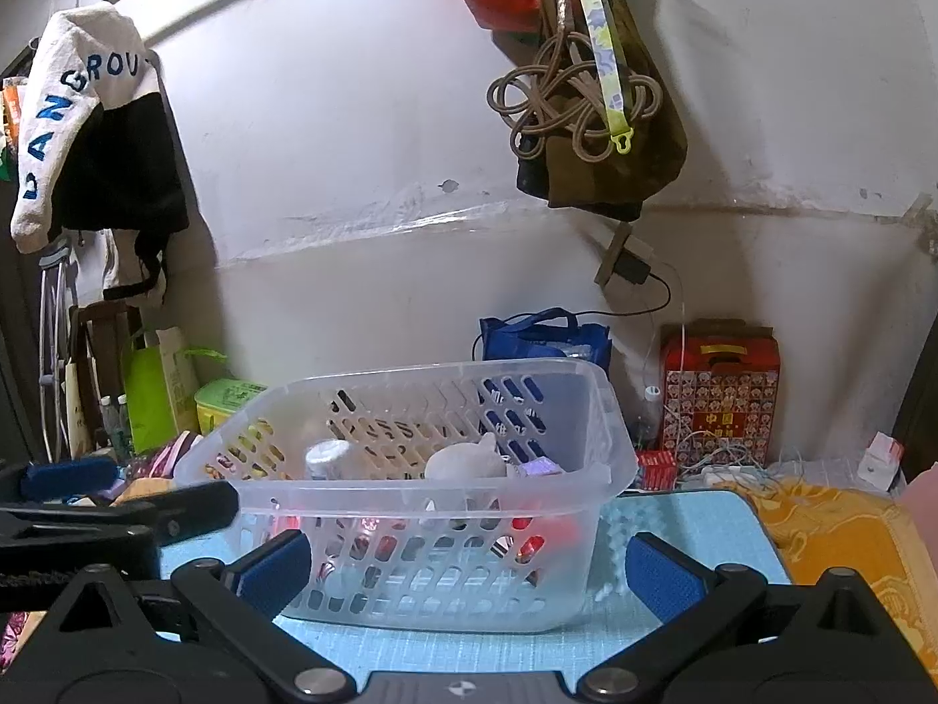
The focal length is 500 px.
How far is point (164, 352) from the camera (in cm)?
101.7
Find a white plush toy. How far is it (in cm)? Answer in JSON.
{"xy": [465, 464], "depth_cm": 37.0}
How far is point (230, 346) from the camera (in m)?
1.168
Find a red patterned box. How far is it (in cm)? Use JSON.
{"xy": [719, 392], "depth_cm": 93.3}
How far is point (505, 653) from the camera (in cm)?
28.4
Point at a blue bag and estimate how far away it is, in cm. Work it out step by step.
Pixel: (544, 344)
Endpoints: (479, 328), (613, 344)
Size in pixels = sqrt((613 - 479)**2 + (344 - 328)**2) = 135 px
Actual size ~ 27.0 cm
Distance = focal length * actual size / size in pixels = 500 * 27.0 / 135 = 100.0 cm
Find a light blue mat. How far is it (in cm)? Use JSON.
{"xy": [683, 518], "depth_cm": 37.6}
